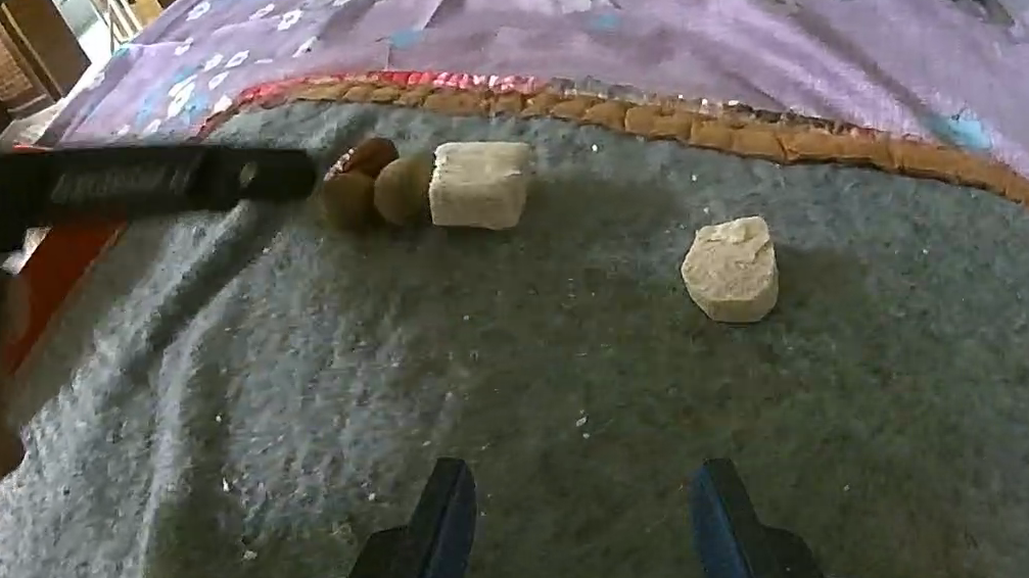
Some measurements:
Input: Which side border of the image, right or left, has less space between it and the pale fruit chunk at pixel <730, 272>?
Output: right
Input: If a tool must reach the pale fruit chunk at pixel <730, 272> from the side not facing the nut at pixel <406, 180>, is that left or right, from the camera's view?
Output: right
